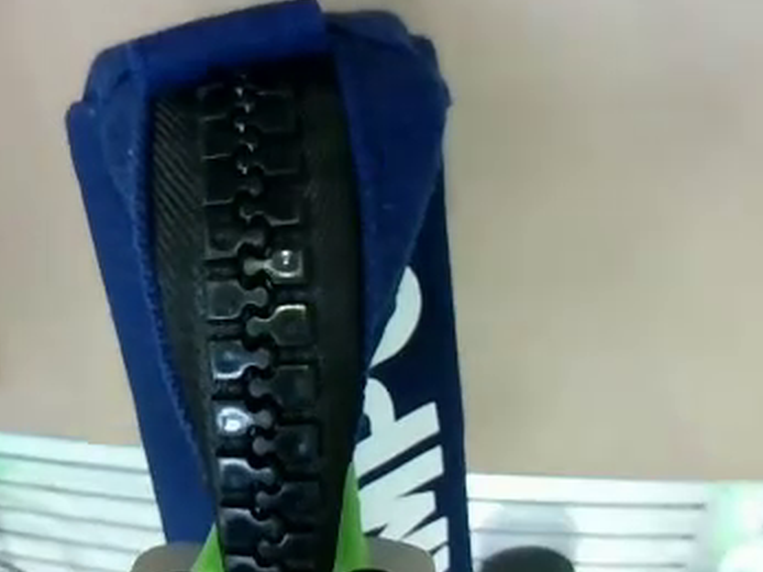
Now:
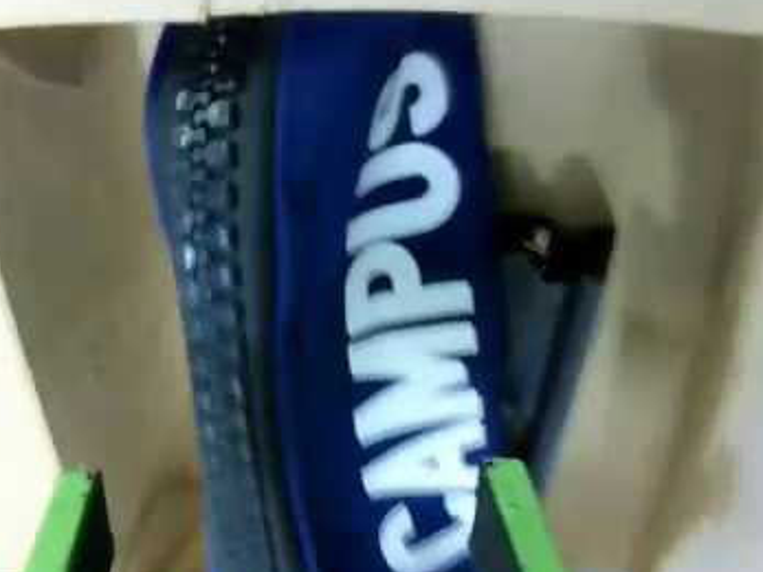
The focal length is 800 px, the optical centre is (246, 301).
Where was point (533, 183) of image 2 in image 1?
out of view
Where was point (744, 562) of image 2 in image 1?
[63, 350]
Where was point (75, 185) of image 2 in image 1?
out of view
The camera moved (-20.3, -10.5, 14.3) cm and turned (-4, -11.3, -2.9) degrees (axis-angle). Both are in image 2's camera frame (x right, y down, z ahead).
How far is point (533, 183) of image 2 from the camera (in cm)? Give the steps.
Same point in image 1: out of view, so can't triangulate
Depth by eye ≈ 22.0 cm
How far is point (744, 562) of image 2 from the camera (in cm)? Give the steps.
Same point in image 1: (63, 350)
Lens distortion: too large to triangulate
Depth by eye ≈ 25.3 cm
